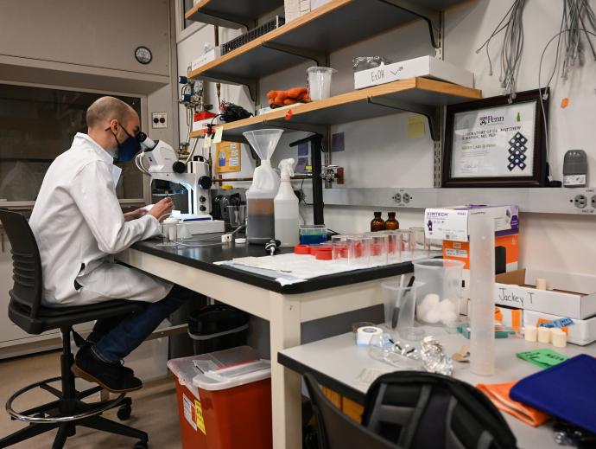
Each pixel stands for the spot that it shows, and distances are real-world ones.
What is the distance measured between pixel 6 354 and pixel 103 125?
2.07 m

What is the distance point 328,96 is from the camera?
180cm

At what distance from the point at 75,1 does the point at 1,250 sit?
1.77m

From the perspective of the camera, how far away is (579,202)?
4.12 feet

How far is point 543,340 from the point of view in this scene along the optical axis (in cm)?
103

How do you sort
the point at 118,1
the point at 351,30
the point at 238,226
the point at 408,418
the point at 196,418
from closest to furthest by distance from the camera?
the point at 408,418
the point at 196,418
the point at 351,30
the point at 238,226
the point at 118,1

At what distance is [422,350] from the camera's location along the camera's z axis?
0.92 m

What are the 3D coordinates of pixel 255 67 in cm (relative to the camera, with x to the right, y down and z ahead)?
(-24, -87, 246)

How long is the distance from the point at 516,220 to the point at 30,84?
3404 mm

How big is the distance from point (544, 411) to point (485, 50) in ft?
4.06

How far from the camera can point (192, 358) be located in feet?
5.44

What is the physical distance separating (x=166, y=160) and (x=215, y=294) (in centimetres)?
100

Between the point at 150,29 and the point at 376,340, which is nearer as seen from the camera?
the point at 376,340

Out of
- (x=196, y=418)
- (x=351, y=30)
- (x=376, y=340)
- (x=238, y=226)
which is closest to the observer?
(x=376, y=340)

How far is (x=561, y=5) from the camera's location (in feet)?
4.31

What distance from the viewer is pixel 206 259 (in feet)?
4.58

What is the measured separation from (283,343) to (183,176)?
1341mm

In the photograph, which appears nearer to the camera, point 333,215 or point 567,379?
point 567,379

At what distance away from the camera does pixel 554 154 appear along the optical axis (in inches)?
53.4

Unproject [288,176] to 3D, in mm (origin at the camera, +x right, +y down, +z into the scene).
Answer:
(-34, -182, 1676)

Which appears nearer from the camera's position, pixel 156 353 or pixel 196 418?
pixel 196 418

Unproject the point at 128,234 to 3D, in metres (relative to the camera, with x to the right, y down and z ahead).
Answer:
(-0.63, 0.04, 1.64)

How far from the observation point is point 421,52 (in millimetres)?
1722
